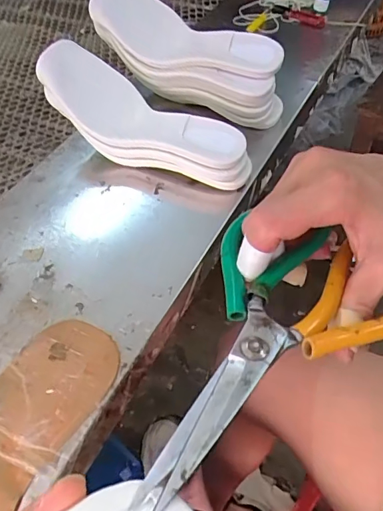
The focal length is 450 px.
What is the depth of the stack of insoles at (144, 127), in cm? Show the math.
Opposite edges: (36, 66), (249, 179)
True span ≈ 25.2 cm
Apparent span = √((249 − 36)² + (179 − 66)²) = 241 px
Depth = focal length × true span ÷ apparent span = 450 × 25.2 ÷ 241 = 47.1 cm
